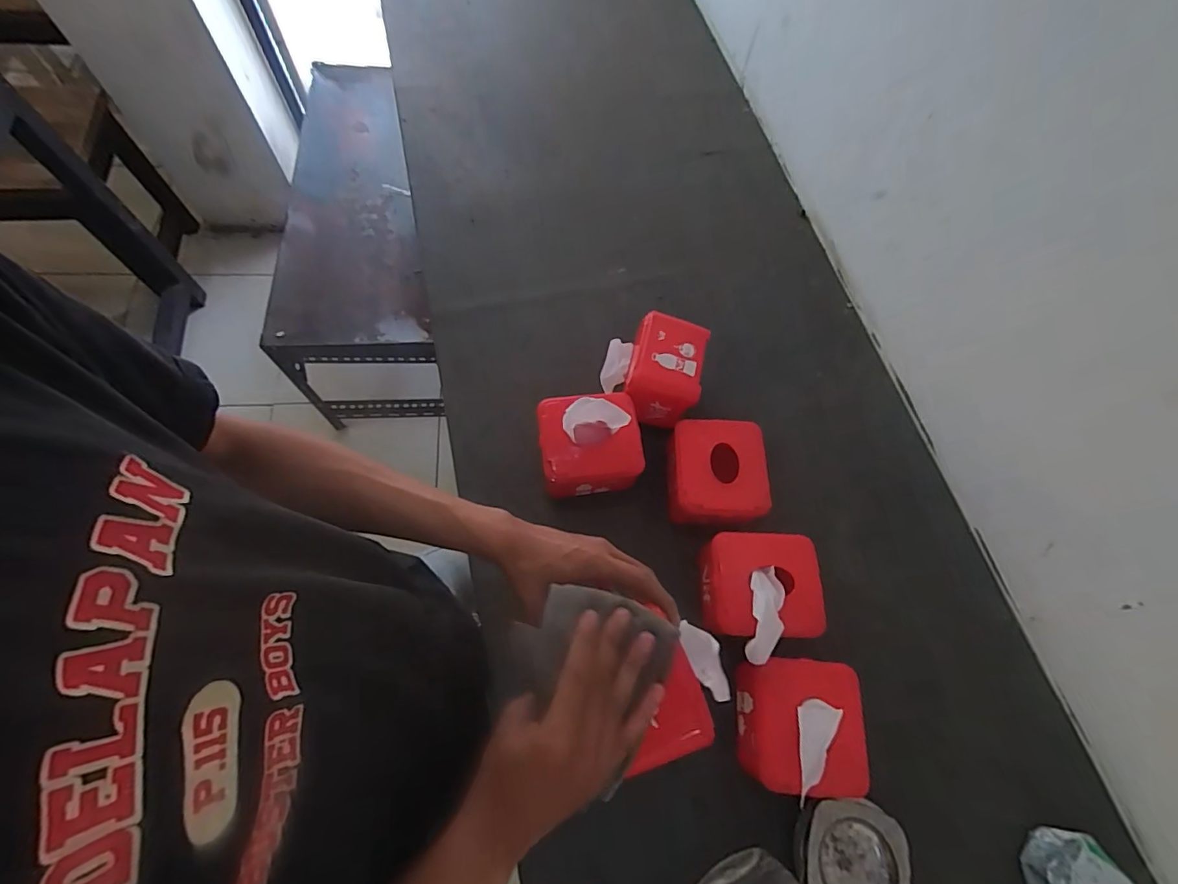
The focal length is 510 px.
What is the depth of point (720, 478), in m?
0.64
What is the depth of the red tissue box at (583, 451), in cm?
66.5
